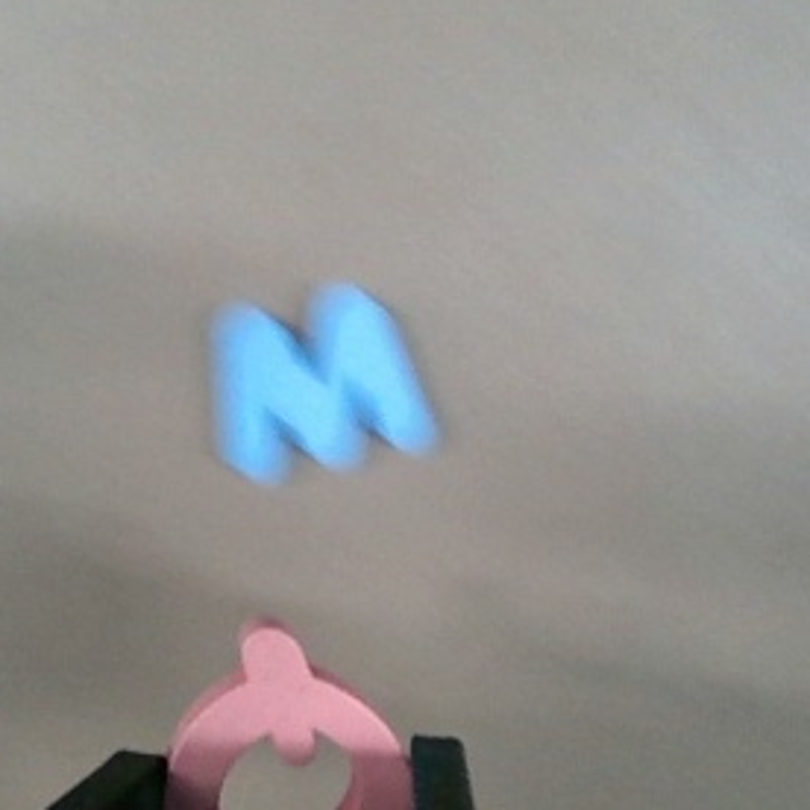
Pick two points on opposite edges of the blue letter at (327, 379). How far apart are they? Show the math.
Real size ~ 3.9 cm
Endpoints: (218, 402), (408, 363)
Apparent size = sqrt((408 - 218)**2 + (402 - 363)**2) = 194 px
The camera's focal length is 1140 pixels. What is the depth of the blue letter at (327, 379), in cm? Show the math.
Distance from the camera = focal length * real size / apparent size = 1140 * 3.9 / 194 = 22.9 cm
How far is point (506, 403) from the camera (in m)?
0.226
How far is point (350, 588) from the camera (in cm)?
23.2
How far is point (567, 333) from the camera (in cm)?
22.4
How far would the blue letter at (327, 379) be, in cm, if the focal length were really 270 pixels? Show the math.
Distance from the camera = focal length * real size / apparent size = 270 * 3.9 / 194 = 5.4 cm
